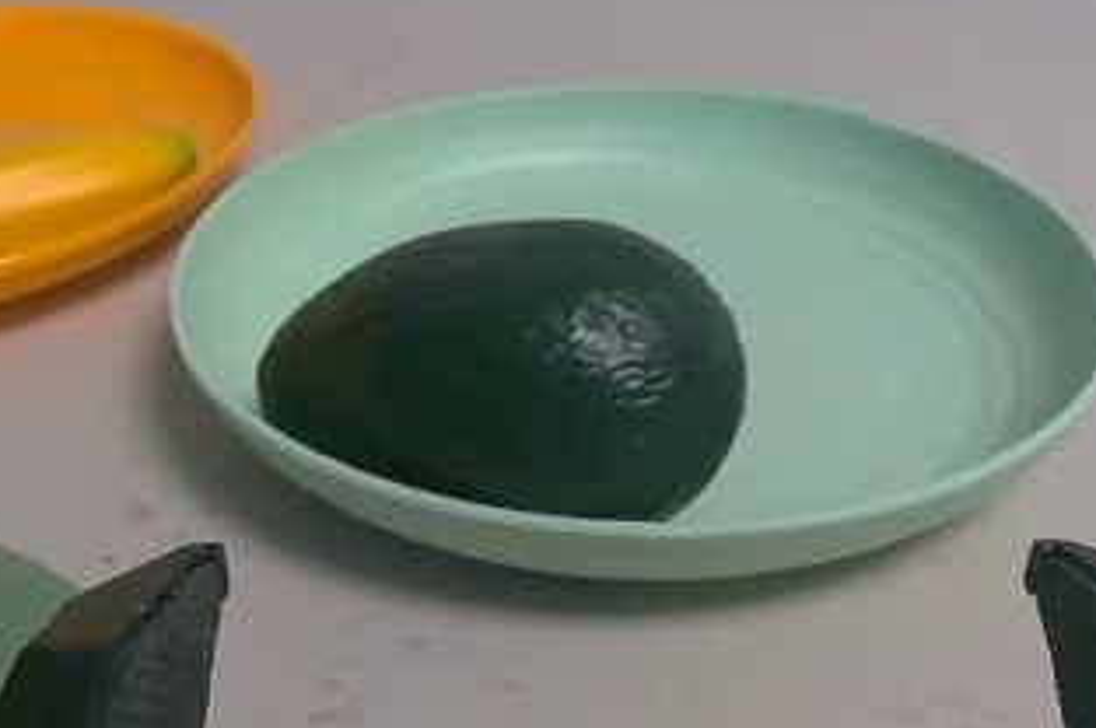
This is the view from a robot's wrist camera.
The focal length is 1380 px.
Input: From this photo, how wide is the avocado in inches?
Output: ~2 inches
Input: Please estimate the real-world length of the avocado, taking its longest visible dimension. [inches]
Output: ~3 inches
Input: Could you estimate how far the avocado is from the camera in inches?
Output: ~9 inches
